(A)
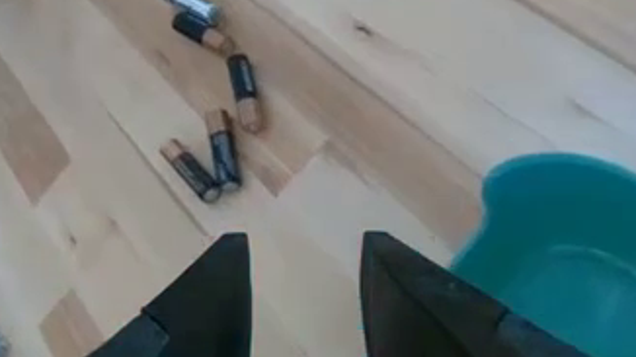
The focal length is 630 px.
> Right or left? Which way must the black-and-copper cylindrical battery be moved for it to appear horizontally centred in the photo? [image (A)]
Right.
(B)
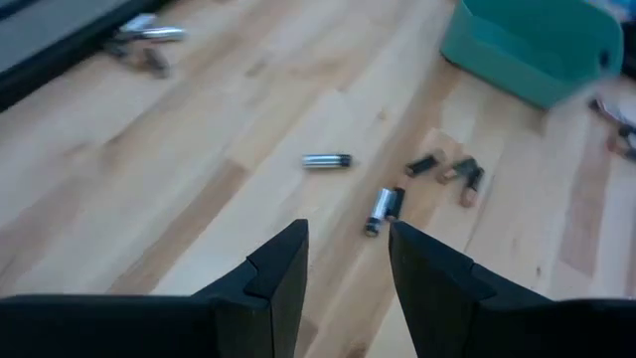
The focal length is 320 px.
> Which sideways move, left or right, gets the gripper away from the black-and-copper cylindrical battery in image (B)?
Left.
